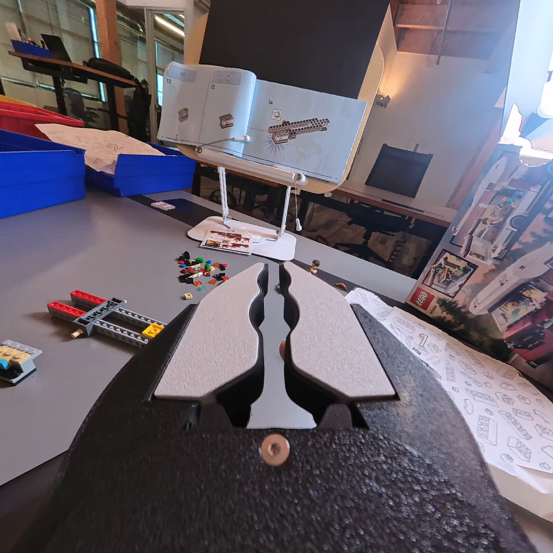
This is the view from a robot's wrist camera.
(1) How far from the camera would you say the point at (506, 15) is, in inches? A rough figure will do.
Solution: 142
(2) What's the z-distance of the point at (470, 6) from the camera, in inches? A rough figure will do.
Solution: 149
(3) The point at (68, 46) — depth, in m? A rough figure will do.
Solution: 4.76
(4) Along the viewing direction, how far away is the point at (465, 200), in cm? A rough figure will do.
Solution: 36
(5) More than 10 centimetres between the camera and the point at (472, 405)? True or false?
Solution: True.
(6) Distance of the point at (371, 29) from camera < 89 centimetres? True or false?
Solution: True.
